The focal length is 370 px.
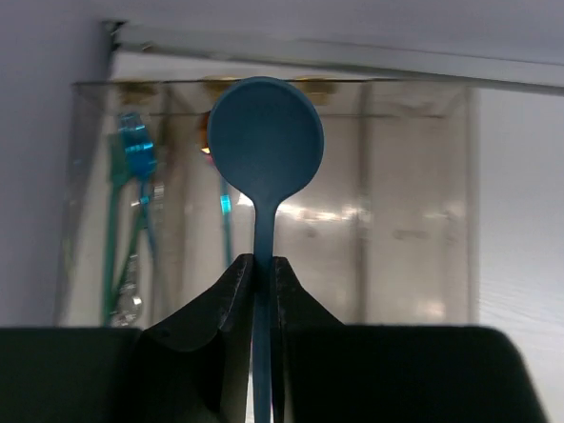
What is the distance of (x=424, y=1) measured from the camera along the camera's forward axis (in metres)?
0.286

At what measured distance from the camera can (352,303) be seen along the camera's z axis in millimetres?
324

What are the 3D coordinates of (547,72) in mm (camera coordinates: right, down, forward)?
(236, -123, 334)

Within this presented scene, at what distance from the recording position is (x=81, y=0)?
1.141 ft

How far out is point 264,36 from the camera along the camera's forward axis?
0.363 meters

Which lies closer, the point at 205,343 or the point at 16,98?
the point at 205,343

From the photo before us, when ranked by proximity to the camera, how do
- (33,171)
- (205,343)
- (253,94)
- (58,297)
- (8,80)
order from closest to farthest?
1. (205,343)
2. (253,94)
3. (8,80)
4. (33,171)
5. (58,297)

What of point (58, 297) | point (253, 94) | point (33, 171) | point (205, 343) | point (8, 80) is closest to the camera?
point (205, 343)

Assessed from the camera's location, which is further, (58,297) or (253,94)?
(58,297)

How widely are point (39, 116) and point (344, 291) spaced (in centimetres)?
30.5

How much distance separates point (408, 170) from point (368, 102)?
2.74 inches

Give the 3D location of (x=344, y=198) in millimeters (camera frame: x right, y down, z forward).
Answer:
(56, -11, 337)

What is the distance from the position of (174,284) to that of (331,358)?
32.5cm

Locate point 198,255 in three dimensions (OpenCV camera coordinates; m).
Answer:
(-0.077, 0.041, 0.340)

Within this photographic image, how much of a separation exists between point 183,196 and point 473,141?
268mm

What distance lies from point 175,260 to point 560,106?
372mm

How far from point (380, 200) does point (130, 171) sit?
0.231 meters

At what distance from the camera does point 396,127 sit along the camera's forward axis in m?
0.341

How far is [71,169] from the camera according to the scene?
1.191ft

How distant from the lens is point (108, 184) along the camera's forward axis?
1.160 feet

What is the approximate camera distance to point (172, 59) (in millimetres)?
373

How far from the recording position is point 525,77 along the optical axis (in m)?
0.336

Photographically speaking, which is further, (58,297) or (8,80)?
(58,297)
